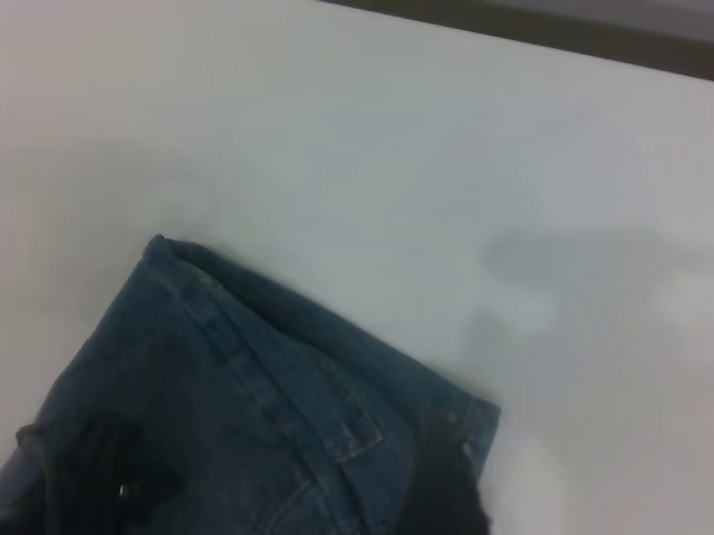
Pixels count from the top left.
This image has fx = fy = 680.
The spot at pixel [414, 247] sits 396 millimeters from the camera.
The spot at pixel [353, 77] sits 411 millimeters from the camera.
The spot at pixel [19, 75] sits 432 millimeters from the camera.
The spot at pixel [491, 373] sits 386 millimeters from the camera.
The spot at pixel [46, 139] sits 425 millimeters from the camera.
